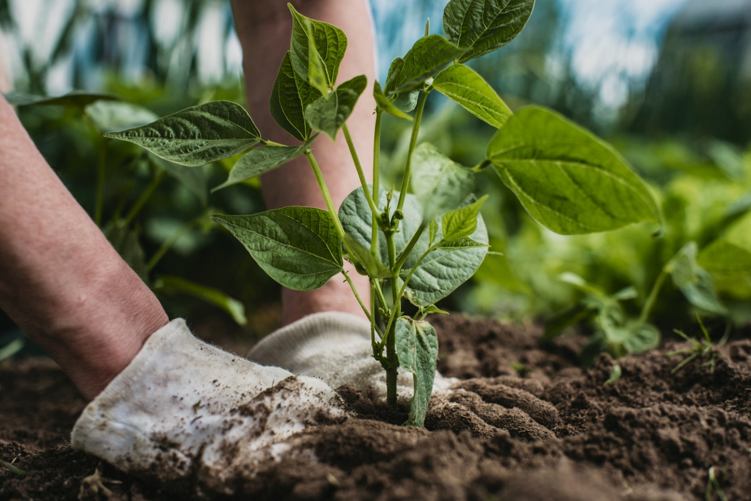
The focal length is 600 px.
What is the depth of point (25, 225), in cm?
28.0
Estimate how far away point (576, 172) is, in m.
0.26
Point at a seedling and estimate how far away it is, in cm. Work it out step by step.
Location: (698, 349)
Opposite edges: (664, 355), (725, 340)
Apparent size = √((725 - 664)² + (355 - 340)²) = 63 px
Actual size ≈ 4.1 cm
Distance = focal length · actual size / apparent size = 600 · 4.1 / 63 = 39.0 cm
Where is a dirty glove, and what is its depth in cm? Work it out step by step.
Location: (363, 372)
Opposite edges: (263, 339), (554, 424)
Apparent size = √((554 - 263)² + (424 - 339)²) = 303 px
Actual size ≈ 19.7 cm
Distance = focal length · actual size / apparent size = 600 · 19.7 / 303 = 39.0 cm
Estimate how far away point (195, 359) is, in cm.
33.0
